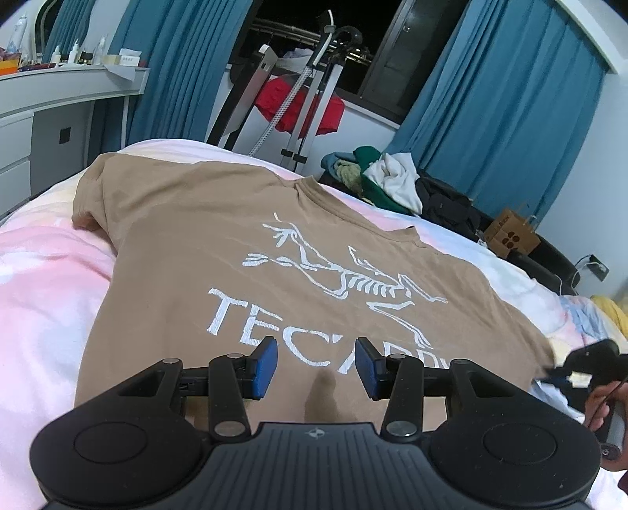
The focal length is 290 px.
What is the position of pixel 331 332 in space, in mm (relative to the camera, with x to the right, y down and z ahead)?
(15, 53, 257)

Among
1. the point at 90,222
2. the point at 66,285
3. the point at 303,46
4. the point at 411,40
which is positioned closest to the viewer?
the point at 66,285

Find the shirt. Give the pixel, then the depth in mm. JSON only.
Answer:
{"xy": [251, 251], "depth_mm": 310}

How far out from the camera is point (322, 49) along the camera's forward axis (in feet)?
2.883

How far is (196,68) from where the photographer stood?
123.2 cm

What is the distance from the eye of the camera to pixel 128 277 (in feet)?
0.641

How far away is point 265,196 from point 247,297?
21.0 centimetres

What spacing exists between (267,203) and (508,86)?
1.833m

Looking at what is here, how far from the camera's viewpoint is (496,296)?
0.451 m

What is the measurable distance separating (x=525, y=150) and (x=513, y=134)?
0.156 m

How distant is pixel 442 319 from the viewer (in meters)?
0.351

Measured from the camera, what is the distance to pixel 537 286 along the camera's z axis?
707 mm

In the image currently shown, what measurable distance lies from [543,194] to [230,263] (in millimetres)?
2247

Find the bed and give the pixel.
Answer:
(43, 282)

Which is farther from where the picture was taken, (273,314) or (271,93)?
(271,93)

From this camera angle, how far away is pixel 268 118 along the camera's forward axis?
3.924 ft

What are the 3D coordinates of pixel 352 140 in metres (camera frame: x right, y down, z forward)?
(0.219, -0.764, 1.558)

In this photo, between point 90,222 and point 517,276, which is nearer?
point 90,222

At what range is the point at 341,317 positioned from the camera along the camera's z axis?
280 mm
